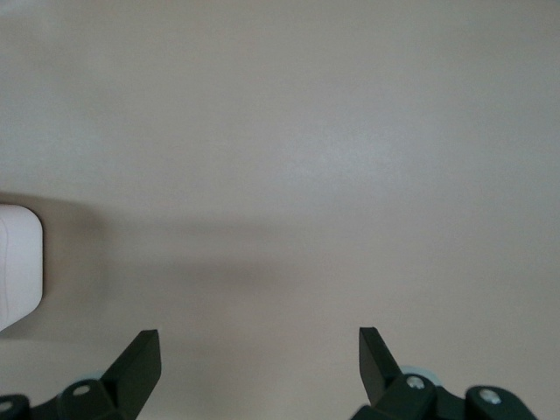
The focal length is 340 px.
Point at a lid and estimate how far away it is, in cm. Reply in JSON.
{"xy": [17, 262], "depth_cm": 51.3}
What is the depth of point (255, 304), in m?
0.594
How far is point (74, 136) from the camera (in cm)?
57.7
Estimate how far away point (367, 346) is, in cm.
14.9
